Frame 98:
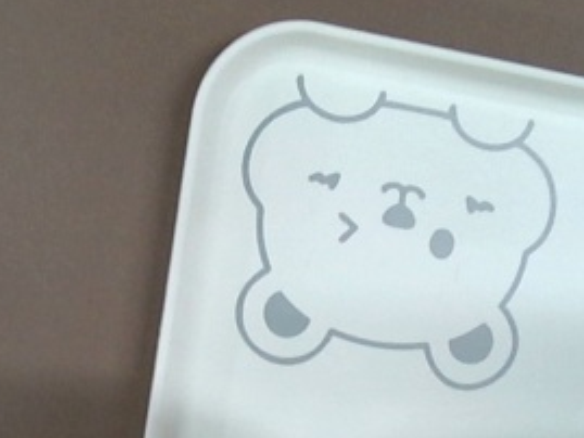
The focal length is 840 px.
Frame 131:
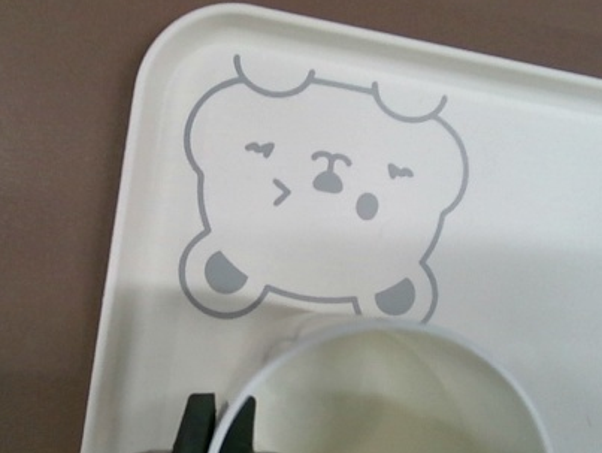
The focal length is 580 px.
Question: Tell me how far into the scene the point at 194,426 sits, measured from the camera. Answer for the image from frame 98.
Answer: 260 millimeters

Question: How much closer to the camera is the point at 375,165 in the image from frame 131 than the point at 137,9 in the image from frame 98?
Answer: 59 millimeters

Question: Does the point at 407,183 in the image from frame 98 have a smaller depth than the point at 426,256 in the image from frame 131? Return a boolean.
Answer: false

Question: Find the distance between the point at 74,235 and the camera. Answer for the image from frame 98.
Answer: 262 millimeters

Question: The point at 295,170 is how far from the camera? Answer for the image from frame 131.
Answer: 204 millimeters

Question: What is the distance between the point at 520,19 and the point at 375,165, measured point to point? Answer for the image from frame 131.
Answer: 80 millimeters

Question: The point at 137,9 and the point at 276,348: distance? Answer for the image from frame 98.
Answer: 113 millimeters

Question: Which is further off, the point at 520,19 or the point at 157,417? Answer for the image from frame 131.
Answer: the point at 520,19

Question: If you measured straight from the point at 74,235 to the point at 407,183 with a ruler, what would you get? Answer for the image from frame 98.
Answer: 106 millimeters

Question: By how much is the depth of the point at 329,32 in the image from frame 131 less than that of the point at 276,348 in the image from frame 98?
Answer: 65 millimeters

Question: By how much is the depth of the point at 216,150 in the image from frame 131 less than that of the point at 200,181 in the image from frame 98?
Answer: 66 millimeters

